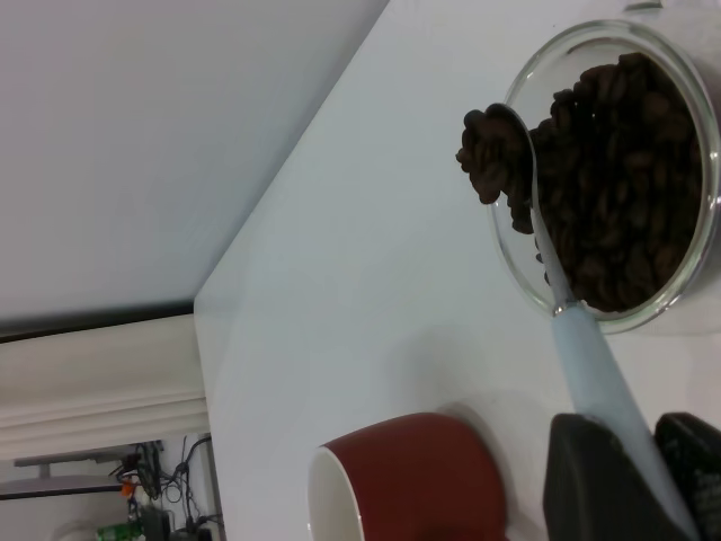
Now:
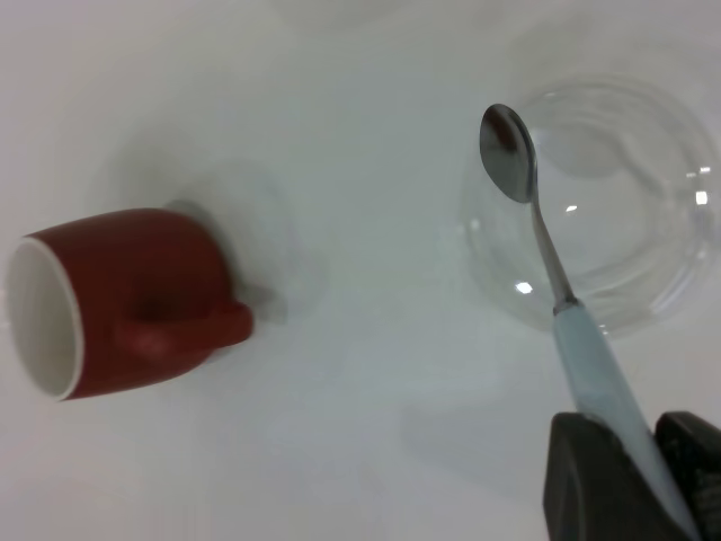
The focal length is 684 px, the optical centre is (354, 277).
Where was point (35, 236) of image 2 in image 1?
[329, 446]
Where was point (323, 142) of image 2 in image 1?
hidden
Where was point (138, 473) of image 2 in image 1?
out of view
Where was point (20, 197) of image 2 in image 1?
[327, 334]
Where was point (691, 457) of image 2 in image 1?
on the gripper
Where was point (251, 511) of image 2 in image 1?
out of view
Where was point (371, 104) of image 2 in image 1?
[681, 406]
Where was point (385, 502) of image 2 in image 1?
out of view
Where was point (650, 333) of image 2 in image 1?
out of view
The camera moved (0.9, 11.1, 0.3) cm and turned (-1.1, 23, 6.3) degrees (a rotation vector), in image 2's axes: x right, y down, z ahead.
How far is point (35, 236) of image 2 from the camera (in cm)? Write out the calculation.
Same point in image 1: (329, 446)
Lens distortion: small
Corrected for the turn = (329, 446) rotated by (1.1, -23, -6.3) degrees = (56, 466)
Parallax in y = 466 - 236 = 230 px
Pixels from centre = 466 - 277 = 189 px
Depth = (focal length · move down - pixels from centre · move ahead) / parallax = (684 · 11.1 - 189 · 0.3) / 230 = (7592.4 - 56.7) / 230 = 7535.7 / 230 = 32.8 cm
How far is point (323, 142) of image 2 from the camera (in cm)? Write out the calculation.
Same point in image 1: hidden, so can't triangulate
Estimated depth ≈ 31.5 cm
